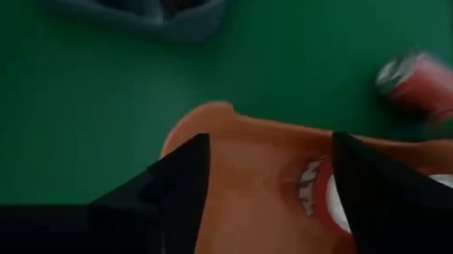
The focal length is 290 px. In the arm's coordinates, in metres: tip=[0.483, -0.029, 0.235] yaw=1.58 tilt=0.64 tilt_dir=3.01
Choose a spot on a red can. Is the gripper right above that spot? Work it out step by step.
Red can: pixel (421, 84)
Where the gripper would land: (226, 167)
Error right in the image ≈ 0.214 m
Error up in the image ≈ 0.088 m
Image right, in the arm's axes = (cos(yaw), sin(yaw)) = (cos(1.58), sin(1.58)) = (-0.009, 1.000)
Image up, in the arm's axes = (-sin(yaw), cos(yaw)) = (-1.000, -0.009)
Move = error right × image right + error up × image up = 0.214 × (-0.009, 1.000) + 0.088 × (-1.000, -0.009) = (-0.090, 0.213) m
Target = tip + move = (0.483, -0.029) + (-0.090, 0.213) = (0.393, 0.184) m
Distance to move = √((-0.090)² + 0.213²) = 0.231 m
Lined up (within 0.02 m)? 0.231 ≥ 0.02, so no
